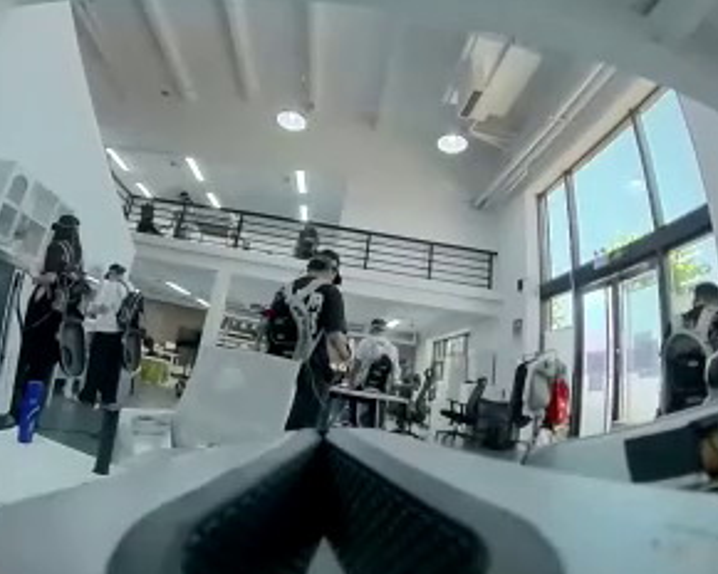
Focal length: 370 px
Please compare the spot at x=352, y=243 and the spot at x=65, y=191 and say which is nearer to the camera. Format: JSON
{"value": "spot at x=65, y=191"}
What depth would a depth sensor at the camera report for the spot at x=177, y=421, in centimetres? Format: JSON
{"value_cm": 135}
Depth reading at the spot at x=414, y=359, in centimetres? Format: JSON
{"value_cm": 725}
How far off is the spot at x=630, y=238 from whoever took this picture, in centimetres? Format: JSON
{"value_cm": 399}
Depth to the spot at x=466, y=194, please. Answer in centimetres. Format: JSON
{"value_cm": 692}
Report the point-to-point distance between the spot at x=466, y=194 and the spot at x=630, y=238. Answer in centimetres. Format: JSON
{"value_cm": 339}
Please report the distance between the lens and the spot at x=337, y=206. Answer in centimetres. Format: JSON
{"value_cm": 682}
How far is the spot at x=337, y=206 away from the spot at x=65, y=191, in centimetres? Format: JSON
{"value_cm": 466}
